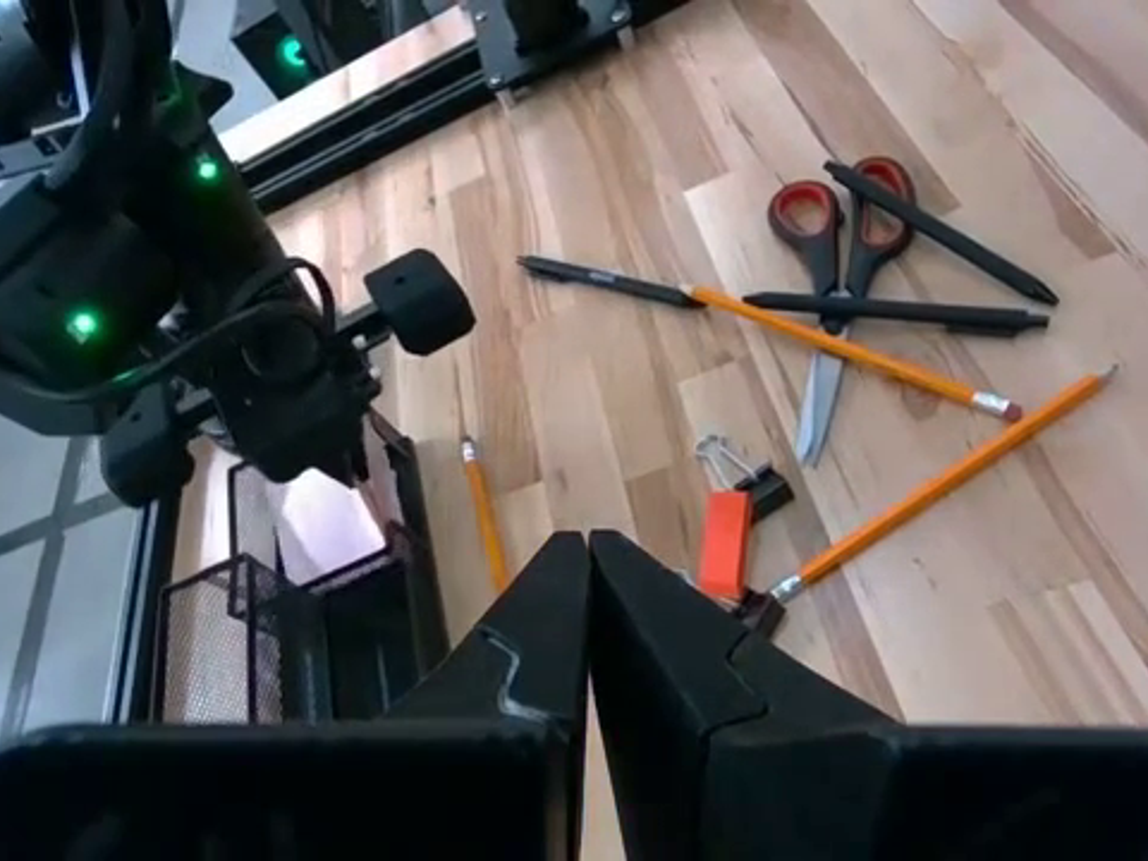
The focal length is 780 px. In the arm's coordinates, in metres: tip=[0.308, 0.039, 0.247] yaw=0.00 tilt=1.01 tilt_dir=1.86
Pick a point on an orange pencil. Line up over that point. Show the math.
Orange pencil: at (988, 402)
Where the gripper would land: (836, 823)
Error right in the picture ≈ 0.107 m
Error up in the picture ≈ 0.172 m
Picture right, in the arm's axes = (cos(yaw), sin(yaw)) = (cos(0.00), sin(0.00)) = (1.000, 0.000)
Picture up, in the arm's axes = (-sin(yaw), cos(yaw)) = (0.000, 1.000)
Move = error right × picture right + error up × picture up = 0.107 × (1.000, 0.000) + 0.172 × (0.000, 1.000) = (0.107, 0.172) m
Goal = tip + move = (0.308, 0.039) + (0.107, 0.172) = (0.415, 0.211) m
Length of the move = √(0.107² + 0.172²) = 0.203 m
Lined up before moving (within 0.02 m)? 0.203 ≥ 0.02, so no
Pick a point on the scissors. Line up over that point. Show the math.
Scissors: at (883, 237)
Where the gripper would land: (836, 823)
Error right in the picture ≈ 0.089 m
Error up in the picture ≈ 0.286 m
Picture right, in the arm's axes = (cos(yaw), sin(yaw)) = (cos(0.00), sin(0.00)) = (1.000, 0.000)
Picture up, in the arm's axes = (-sin(yaw), cos(yaw)) = (0.000, 1.000)
Move = error right × picture right + error up × picture up = 0.089 × (1.000, 0.000) + 0.286 × (0.000, 1.000) = (0.089, 0.286) m
Goal = tip + move = (0.308, 0.039) + (0.089, 0.286) = (0.397, 0.325) m
Length of the move = √(0.089² + 0.286²) = 0.300 m
Lined up before moving (within 0.02 m)? 0.300 ≥ 0.02, so no
